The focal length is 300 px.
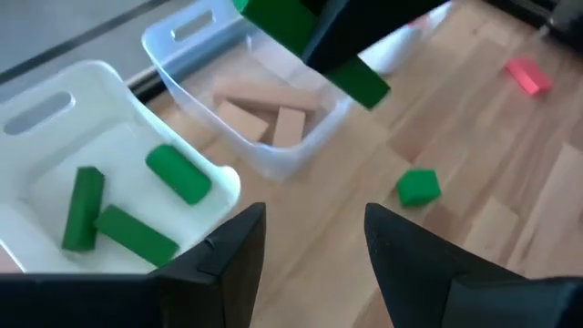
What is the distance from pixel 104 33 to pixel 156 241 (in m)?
1.57

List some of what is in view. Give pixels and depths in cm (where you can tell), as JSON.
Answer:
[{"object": "white bin", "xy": [55, 155], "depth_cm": 29.0}, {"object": "clear bin", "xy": [273, 150]}]

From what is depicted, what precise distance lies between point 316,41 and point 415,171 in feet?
0.79

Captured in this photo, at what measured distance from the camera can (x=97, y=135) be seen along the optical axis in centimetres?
31.2

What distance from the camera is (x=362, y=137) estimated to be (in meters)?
0.35

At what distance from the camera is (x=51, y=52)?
1.33 meters

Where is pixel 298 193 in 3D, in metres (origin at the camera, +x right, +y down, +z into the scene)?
(0.005, 0.028, 0.310)

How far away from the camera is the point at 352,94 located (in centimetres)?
12.6

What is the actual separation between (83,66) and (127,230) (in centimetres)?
15.1

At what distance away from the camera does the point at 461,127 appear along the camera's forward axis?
375 mm

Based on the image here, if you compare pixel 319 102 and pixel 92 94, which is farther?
pixel 319 102

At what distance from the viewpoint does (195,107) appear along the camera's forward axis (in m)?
0.30

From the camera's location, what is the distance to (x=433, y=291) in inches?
2.61

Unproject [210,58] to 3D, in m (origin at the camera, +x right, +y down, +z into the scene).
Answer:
(-0.106, -0.138, 0.376)

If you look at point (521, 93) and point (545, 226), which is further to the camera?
point (521, 93)

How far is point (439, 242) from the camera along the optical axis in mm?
75

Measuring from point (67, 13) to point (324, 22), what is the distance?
1.98 metres
